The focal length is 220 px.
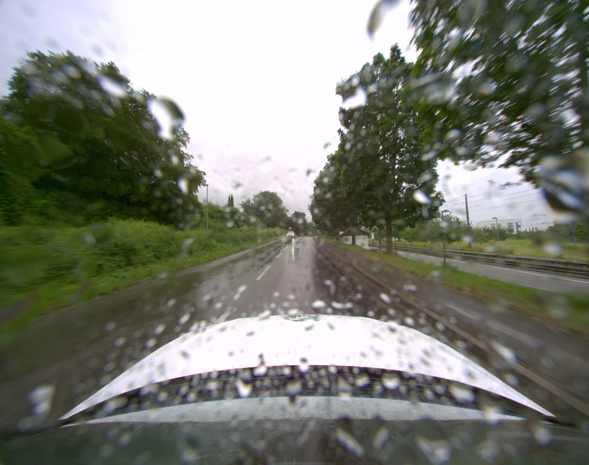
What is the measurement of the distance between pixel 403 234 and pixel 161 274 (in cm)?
6917

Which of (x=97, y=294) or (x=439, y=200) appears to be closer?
(x=97, y=294)

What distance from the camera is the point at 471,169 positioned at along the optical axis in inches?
240

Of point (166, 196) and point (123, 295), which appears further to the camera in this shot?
point (166, 196)

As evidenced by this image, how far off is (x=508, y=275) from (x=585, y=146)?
1294cm

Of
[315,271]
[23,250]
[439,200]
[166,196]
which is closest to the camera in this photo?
[23,250]

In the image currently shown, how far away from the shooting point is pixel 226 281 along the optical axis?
6.90m

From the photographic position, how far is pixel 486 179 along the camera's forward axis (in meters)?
5.60

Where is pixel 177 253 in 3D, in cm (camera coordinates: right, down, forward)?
(-598, 109, 1088)

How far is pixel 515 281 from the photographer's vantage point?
415 inches

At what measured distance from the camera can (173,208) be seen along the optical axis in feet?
80.0

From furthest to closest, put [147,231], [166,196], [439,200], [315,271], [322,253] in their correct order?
[166,196], [322,253], [439,200], [147,231], [315,271]

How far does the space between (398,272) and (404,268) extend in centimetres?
46

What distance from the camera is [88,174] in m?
13.9

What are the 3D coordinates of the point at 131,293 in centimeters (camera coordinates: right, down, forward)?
(-482, 177, 634)

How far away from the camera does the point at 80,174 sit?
13.8 m

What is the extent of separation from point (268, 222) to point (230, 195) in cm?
1738

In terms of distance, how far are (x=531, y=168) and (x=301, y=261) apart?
8.76 meters

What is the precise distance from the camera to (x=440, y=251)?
36874 mm

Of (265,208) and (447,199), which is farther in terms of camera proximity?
(265,208)

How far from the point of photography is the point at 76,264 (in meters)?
5.86

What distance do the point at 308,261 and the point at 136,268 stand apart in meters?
7.07

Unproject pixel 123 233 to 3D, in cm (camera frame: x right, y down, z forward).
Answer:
(-664, 7, 834)
